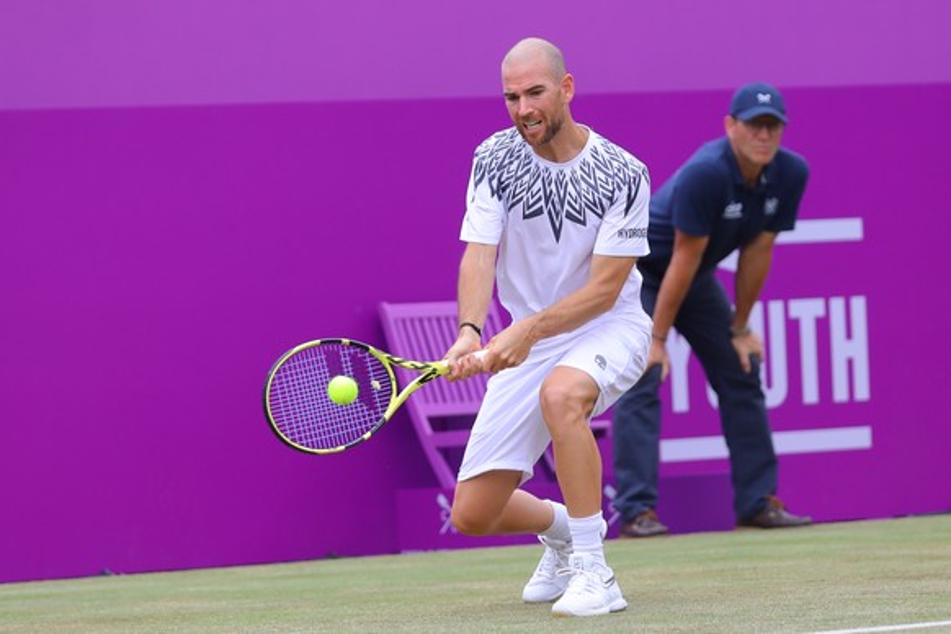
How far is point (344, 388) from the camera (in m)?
10.297
